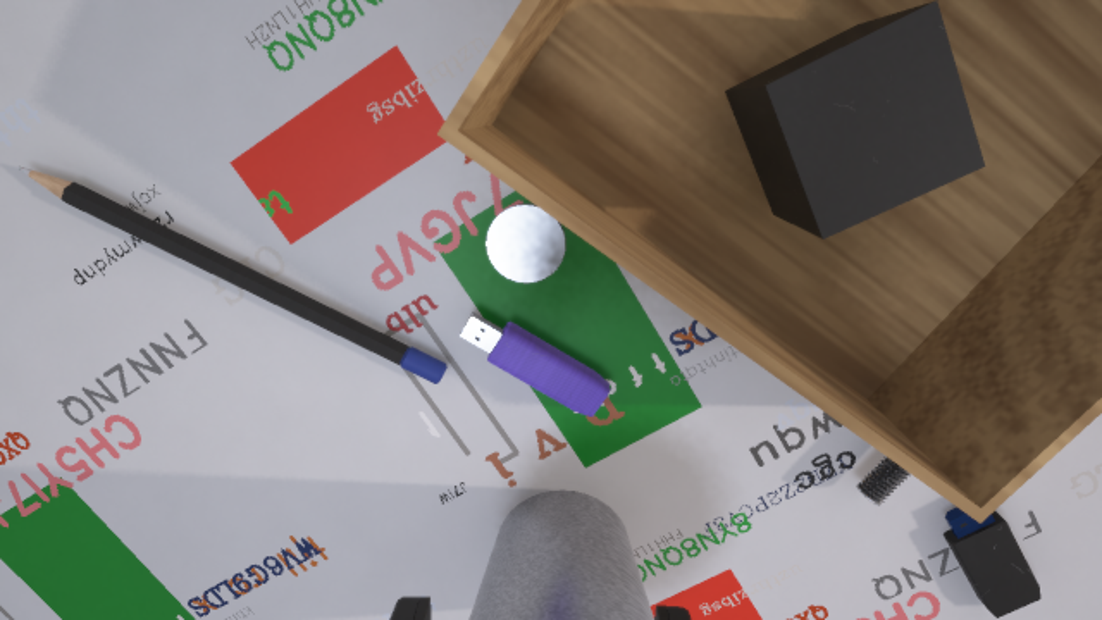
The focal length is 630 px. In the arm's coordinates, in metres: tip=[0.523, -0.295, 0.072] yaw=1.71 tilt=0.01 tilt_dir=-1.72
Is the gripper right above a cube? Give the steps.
Cube: pixel (860, 123)
Spot straight below the gripper: (553, 394)
Offset right in the image: about 0.071 m
Offset up in the image: about 0.090 m
Image right, in the arm's axes = (cos(yaw), sin(yaw)) = (cos(1.71), sin(1.71)) = (-0.139, 0.990)
Image up, in the arm's axes = (-sin(yaw), cos(yaw)) = (-0.990, -0.139)
Move = offset right * image right + offset up * image up = 0.071 * (-0.139, 0.990) + 0.090 * (-0.990, -0.139) = (-0.099, 0.058) m
Goal = tip + move = (0.523, -0.295) + (-0.099, 0.058) = (0.424, -0.237) m
Distance to move = sqrt((-0.099)^2 + 0.058^2) = 0.115 m
Lined up (within 0.02 m)? 0.115 >= 0.02, so no
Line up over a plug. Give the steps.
Plug: pixel (538, 364)
Spot straight below the gripper: (553, 394)
Offset right in the image: about -0.006 m
Offset up in the image: about 0.011 m
Image right, in the arm's axes = (cos(yaw), sin(yaw)) = (cos(1.71), sin(1.71)) = (-0.139, 0.990)
Image up, in the arm's axes = (-sin(yaw), cos(yaw)) = (-0.990, -0.139)
Move = offset right * image right + offset up * image up = -0.006 * (-0.139, 0.990) + 0.011 * (-0.990, -0.139) = (-0.010, -0.007) m
Goal = tip + move = (0.523, -0.295) + (-0.010, -0.007) = (0.513, -0.302) m
Distance to move = sqrt((-0.010)^2 + (-0.007)^2) = 0.012 m
Lined up before moving (within 0.02 m)? 0.012 < 0.02, so yes
